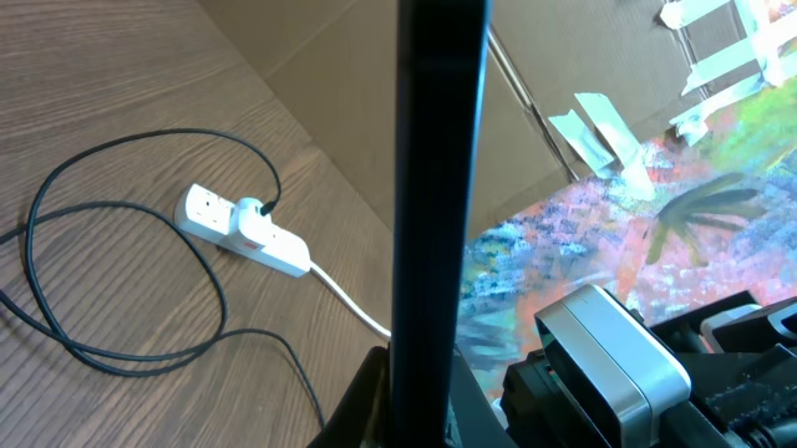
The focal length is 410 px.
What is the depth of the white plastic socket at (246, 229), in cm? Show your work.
Actual size ≈ 7.0 cm
Opposite edges: (237, 252), (258, 201)
Size in the image = √((258 − 237)² + (252 − 201)²) = 55 px
Distance from the camera = focal length × actual size / size in the image = 410 × 7.0 / 55 = 52.2 cm
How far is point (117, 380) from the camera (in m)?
0.343
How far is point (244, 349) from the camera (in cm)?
47.0
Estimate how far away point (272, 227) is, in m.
0.533
